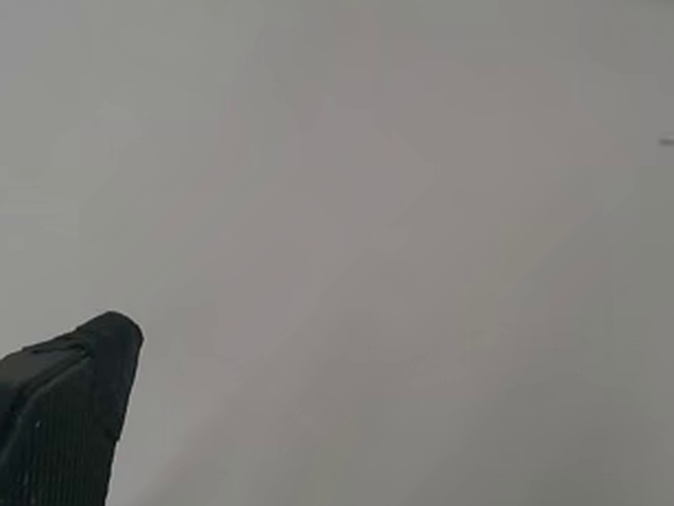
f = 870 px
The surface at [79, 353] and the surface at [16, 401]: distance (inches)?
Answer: 0.6 in
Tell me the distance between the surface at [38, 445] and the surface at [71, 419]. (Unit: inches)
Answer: 0.3 in
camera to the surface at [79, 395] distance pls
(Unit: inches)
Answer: 3.4 in
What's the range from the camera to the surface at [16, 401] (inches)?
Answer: 2.9 in
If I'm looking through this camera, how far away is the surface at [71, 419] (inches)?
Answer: 3.2 in
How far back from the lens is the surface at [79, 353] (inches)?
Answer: 3.5 in
